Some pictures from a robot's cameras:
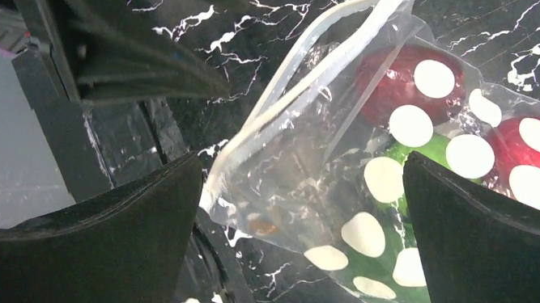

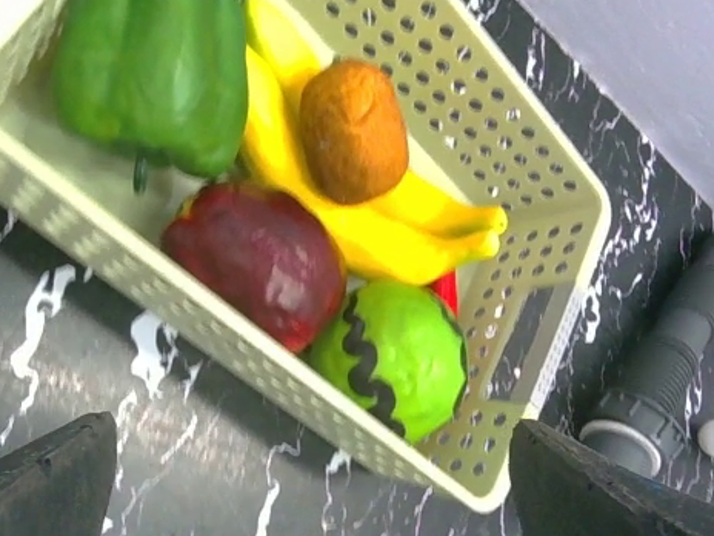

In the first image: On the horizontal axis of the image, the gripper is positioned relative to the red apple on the left.
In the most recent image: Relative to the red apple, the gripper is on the right.
